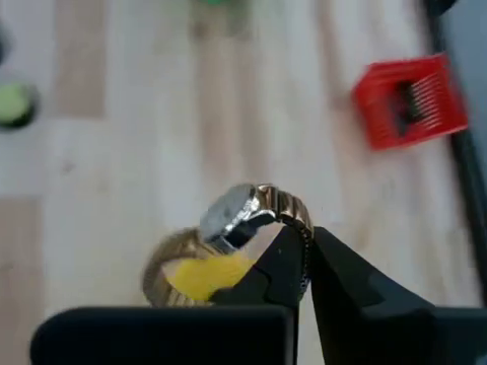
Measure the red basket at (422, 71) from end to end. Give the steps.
True span: about 12.2 cm
Edges: (397, 62), (420, 141)
Span in pixels = sqrt((420 - 397)^2 + (141 - 62)^2) = 82 px
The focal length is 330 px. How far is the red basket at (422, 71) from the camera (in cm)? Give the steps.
Distance from the camera = focal length * true span / span in pixels = 330 * 12.2 / 82 = 49.1 cm
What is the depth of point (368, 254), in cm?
41.4
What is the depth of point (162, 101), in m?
0.345
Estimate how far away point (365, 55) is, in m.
0.488
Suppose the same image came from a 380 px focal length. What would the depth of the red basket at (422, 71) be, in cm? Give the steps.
Distance from the camera = focal length * true span / span in pixels = 380 * 12.2 / 82 = 56.5 cm
